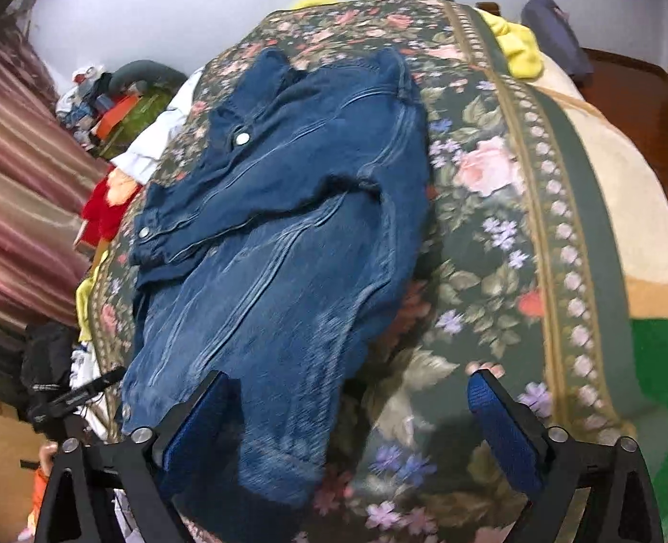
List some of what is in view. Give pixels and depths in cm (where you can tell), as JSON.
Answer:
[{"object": "yellow garment", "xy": [517, 44]}, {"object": "blanket", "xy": [489, 251], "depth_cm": 17.3}, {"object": "striped curtain", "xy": [10, 179]}, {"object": "jacket", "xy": [287, 251]}]

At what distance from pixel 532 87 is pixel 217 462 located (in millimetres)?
391

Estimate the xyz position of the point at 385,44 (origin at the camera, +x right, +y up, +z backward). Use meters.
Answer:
(0.070, 0.335, -0.332)

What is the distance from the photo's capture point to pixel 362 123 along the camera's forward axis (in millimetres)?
232

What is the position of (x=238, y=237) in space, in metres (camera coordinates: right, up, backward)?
(-0.097, 0.035, -0.289)

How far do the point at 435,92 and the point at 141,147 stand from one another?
0.775 meters

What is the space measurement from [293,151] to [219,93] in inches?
20.19

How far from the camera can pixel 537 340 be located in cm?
12.8

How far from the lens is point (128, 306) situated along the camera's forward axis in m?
0.401

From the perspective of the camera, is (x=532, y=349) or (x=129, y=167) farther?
(x=129, y=167)

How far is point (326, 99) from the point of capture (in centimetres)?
30.4

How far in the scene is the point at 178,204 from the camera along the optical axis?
0.401 meters

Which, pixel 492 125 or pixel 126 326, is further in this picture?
pixel 126 326

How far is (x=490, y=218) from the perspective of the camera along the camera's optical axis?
7.29 inches

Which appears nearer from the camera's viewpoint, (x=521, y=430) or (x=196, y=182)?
(x=521, y=430)

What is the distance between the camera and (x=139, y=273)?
1.282 feet

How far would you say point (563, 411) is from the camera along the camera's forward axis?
0.314ft

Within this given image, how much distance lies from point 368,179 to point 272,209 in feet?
0.359
